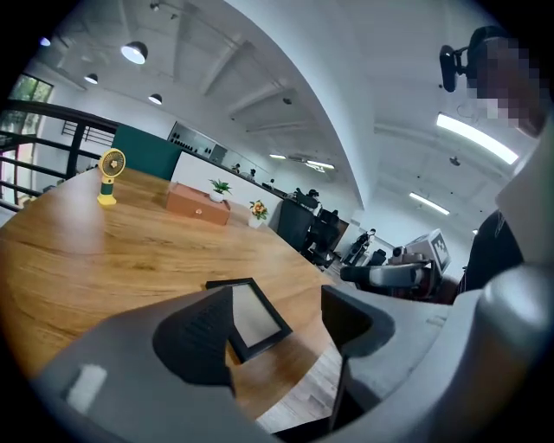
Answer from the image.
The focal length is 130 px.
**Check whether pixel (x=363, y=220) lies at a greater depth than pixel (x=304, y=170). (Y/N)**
N.

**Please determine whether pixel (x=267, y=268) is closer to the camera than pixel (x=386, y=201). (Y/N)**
Y.

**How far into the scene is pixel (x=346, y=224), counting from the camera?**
4.48 m.

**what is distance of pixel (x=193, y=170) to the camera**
0.71 m.

